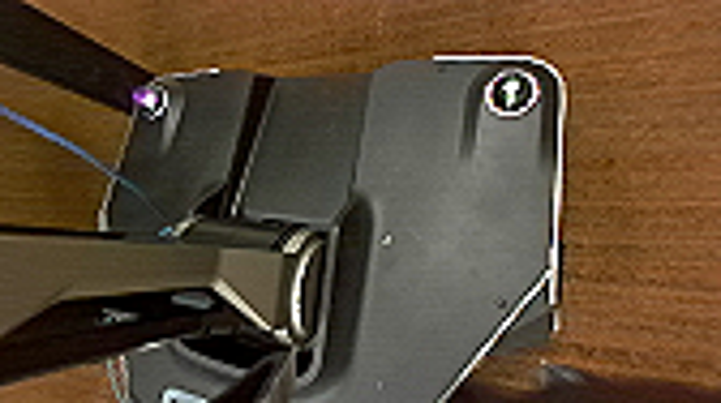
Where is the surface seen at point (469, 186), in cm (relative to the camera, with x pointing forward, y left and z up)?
(43.5, -12.4, 1.6)

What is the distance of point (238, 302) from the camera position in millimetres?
338

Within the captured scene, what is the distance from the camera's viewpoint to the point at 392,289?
1.407 ft

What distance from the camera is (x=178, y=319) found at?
0.989 feet

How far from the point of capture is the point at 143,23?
94.4 cm

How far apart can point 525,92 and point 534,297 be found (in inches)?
8.79

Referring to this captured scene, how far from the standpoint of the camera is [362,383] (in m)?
0.415

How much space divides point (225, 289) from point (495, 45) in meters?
0.490

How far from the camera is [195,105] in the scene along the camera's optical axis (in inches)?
23.99

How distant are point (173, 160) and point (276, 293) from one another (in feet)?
1.123

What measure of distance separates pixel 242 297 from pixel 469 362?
0.231 m

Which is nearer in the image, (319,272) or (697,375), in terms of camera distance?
(319,272)

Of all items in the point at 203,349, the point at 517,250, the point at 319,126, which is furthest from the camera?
the point at 319,126

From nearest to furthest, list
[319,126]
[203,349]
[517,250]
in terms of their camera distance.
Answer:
[517,250] < [203,349] < [319,126]

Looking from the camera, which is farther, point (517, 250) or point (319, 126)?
point (319, 126)

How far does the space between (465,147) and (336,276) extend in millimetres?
209

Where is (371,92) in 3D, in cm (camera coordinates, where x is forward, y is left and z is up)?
(50.5, -1.5, 14.2)

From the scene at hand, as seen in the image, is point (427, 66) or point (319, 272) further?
point (427, 66)

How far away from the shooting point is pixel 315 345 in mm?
421

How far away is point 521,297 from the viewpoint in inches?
15.37

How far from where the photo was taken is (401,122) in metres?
0.479

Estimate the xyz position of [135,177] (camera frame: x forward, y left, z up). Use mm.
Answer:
(612, 354, 36)

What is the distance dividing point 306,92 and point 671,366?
0.602 meters
